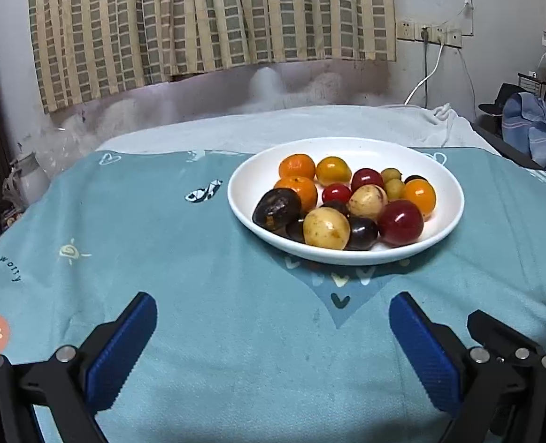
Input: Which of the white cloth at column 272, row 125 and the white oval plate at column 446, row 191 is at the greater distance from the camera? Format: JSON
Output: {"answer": "white cloth"}
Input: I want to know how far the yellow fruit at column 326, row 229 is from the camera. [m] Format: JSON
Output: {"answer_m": 0.214}
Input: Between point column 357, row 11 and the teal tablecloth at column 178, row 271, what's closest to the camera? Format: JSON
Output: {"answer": "teal tablecloth at column 178, row 271"}
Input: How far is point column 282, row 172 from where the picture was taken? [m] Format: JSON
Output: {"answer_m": 0.336}
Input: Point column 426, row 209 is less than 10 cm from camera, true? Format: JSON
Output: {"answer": false}
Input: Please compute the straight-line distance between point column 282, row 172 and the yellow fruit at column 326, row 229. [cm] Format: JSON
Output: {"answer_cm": 14.1}
